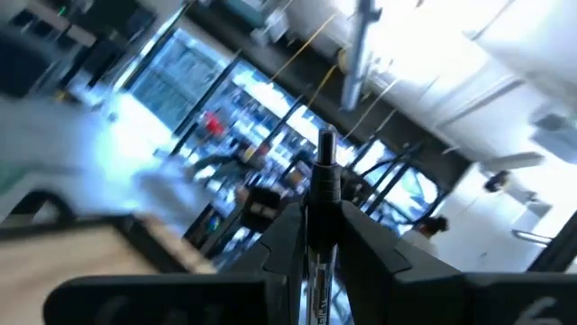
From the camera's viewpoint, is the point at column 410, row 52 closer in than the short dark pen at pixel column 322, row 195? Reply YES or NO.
NO
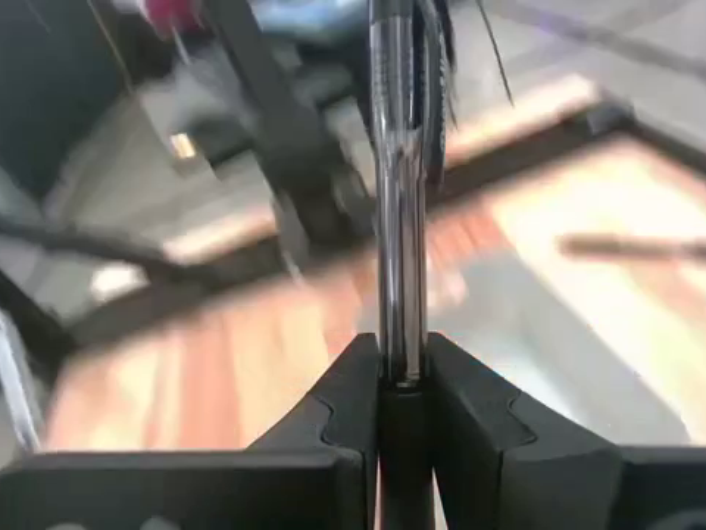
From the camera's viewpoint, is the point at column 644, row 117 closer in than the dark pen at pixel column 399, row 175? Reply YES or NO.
NO
